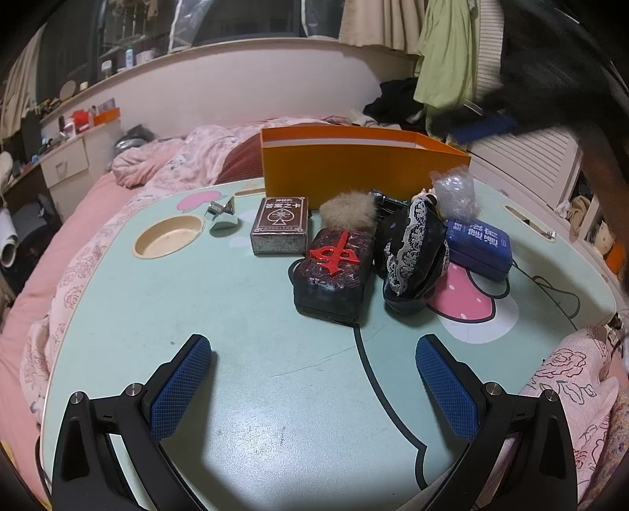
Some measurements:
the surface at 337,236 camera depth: 14.5 centimetres
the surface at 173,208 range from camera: 24.4 centimetres
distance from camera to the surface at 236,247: 18.3 centimetres
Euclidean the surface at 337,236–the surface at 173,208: 20.8 centimetres
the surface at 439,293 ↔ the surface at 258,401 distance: 12.7 centimetres
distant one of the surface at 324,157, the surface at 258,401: the surface at 324,157
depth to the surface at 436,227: 11.1 centimetres
